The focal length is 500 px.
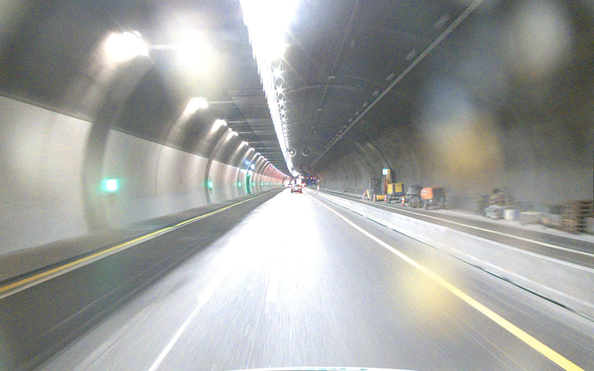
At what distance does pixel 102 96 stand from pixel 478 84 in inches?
659

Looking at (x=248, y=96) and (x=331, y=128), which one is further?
(x=331, y=128)

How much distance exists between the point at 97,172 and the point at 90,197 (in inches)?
36.3

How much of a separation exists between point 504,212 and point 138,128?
52.7 feet

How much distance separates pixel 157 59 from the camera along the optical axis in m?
15.6

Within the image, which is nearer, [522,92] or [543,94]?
[543,94]

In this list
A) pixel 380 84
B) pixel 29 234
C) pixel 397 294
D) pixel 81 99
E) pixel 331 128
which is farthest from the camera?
pixel 331 128

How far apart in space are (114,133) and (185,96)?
5.26m

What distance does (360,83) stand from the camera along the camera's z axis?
33.4 m

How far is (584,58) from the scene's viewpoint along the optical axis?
15.8 meters

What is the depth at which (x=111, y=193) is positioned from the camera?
53.0ft

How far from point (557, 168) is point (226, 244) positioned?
15.1 metres

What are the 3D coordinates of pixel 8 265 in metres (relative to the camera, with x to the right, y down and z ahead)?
(-5.15, 1.39, 8.78)

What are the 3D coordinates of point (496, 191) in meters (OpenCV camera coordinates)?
(9.08, 0.39, 23.37)

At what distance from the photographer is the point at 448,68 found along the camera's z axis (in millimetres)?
23800

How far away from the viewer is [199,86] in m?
21.3

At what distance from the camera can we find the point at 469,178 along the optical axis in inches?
1216

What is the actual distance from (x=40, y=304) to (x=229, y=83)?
13738mm

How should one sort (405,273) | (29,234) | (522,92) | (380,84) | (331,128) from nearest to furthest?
(405,273)
(29,234)
(522,92)
(380,84)
(331,128)

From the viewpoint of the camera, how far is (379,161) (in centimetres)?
5900

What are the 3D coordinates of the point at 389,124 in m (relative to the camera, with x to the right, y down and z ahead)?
(7.40, -4.64, 42.18)

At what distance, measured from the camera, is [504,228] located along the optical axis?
1768 cm

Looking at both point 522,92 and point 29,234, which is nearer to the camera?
point 29,234
